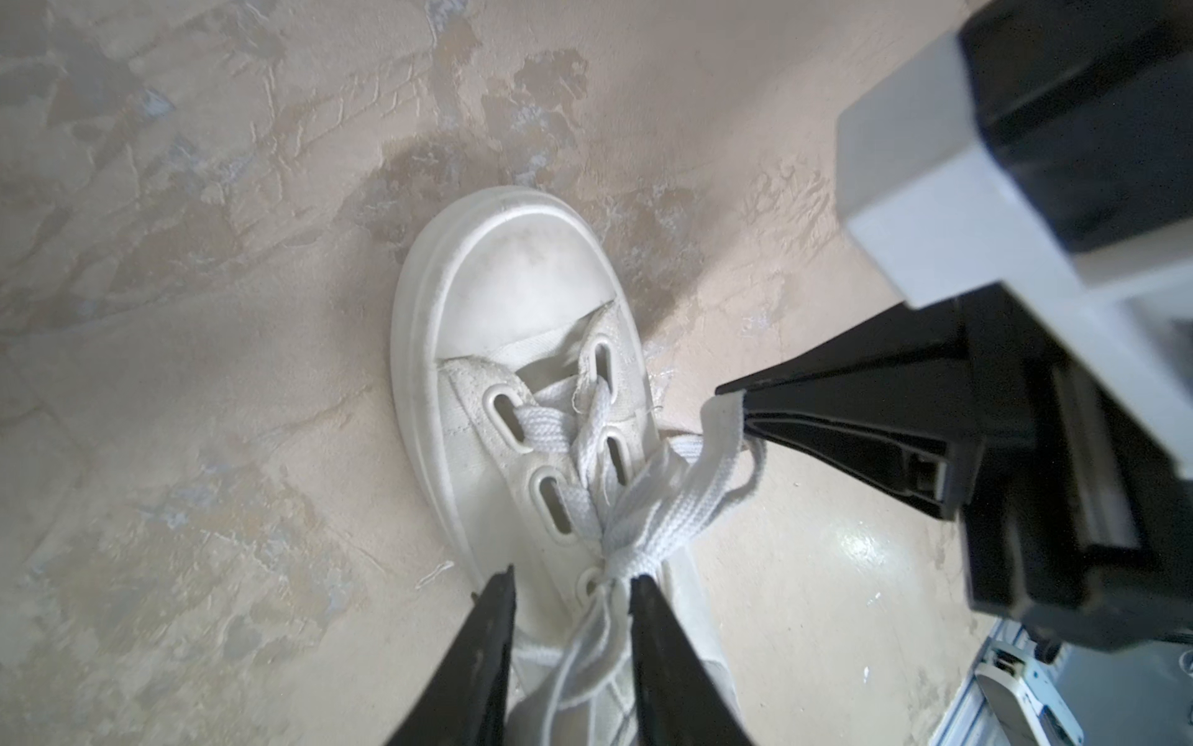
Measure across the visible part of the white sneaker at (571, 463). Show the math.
Physical size ~ 11.7 cm
Opposite edges: (436, 511), (740, 404)
Size in pixels = sqrt((740 - 436)**2 + (511 - 404)**2) = 322 px
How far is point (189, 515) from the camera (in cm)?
15.0
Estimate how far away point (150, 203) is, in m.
0.14
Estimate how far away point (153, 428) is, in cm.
14.5
